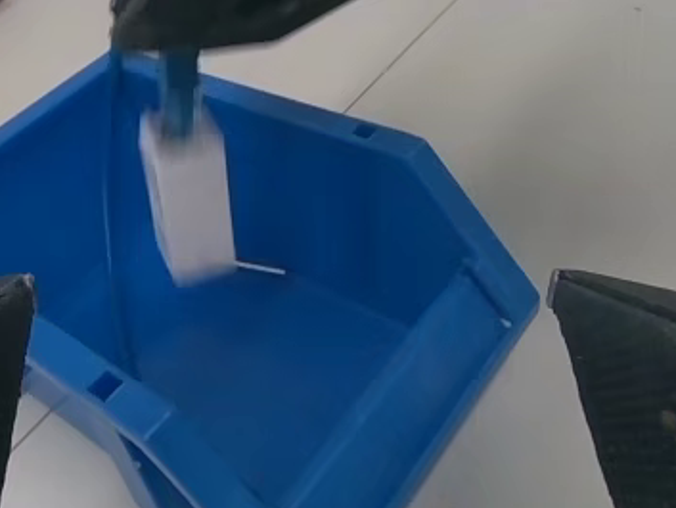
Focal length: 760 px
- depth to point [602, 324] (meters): 0.096
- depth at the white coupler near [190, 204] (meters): 0.177
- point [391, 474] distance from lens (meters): 0.196
